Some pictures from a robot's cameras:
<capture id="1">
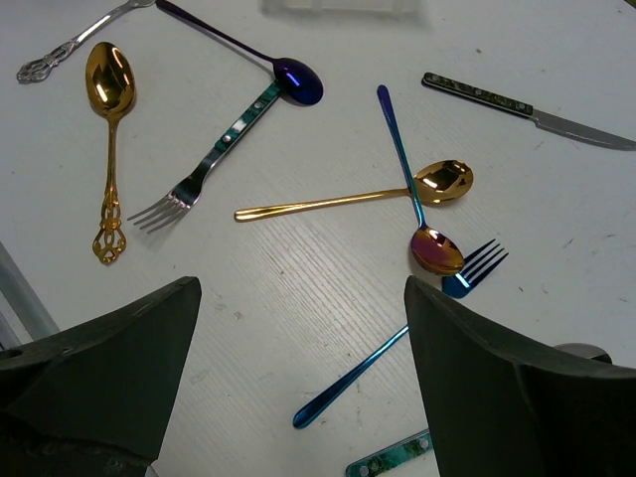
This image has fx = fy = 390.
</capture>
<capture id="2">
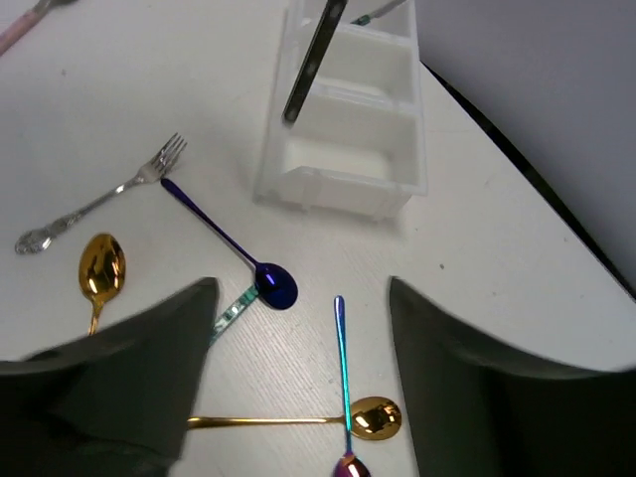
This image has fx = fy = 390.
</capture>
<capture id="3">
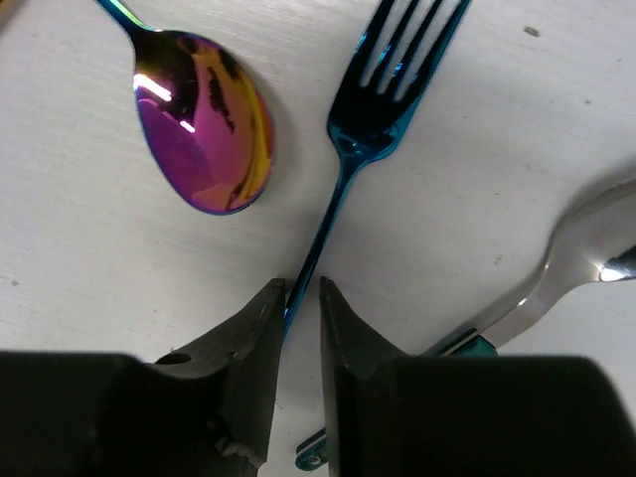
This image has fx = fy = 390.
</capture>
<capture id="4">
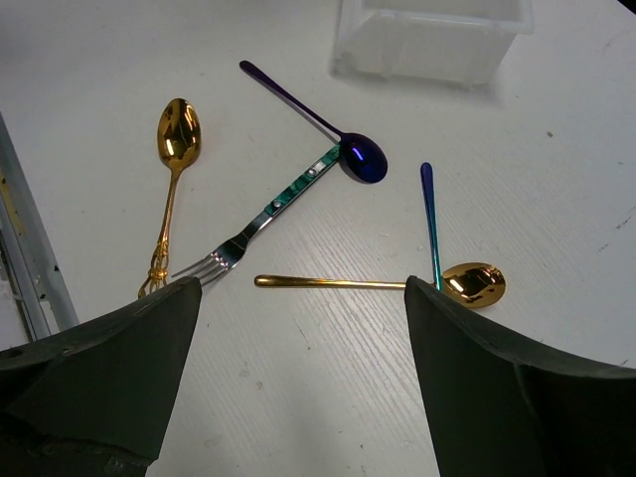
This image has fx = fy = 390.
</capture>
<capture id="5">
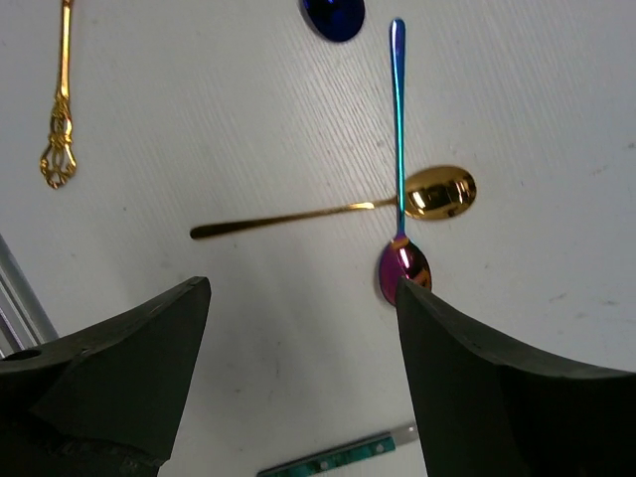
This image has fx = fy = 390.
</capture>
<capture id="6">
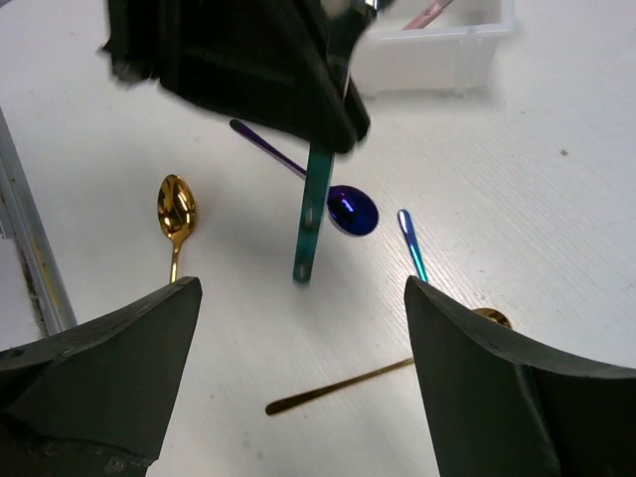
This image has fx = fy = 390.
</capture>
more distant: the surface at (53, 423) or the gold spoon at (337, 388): gold spoon at (337, 388)
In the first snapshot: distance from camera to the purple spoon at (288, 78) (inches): 15
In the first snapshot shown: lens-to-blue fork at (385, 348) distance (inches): 12
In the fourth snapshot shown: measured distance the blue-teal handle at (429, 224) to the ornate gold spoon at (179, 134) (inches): 10
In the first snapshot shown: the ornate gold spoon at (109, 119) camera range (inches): 14
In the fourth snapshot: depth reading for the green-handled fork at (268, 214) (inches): 14
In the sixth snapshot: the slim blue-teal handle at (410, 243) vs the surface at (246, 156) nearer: slim blue-teal handle at (410, 243)
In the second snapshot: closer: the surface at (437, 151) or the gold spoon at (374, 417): gold spoon at (374, 417)
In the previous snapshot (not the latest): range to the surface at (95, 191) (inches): 11
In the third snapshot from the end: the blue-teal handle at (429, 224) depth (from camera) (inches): 14
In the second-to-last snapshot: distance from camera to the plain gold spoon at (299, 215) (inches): 11
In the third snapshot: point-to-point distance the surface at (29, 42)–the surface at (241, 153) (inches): 3
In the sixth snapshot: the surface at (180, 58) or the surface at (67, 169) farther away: surface at (67, 169)
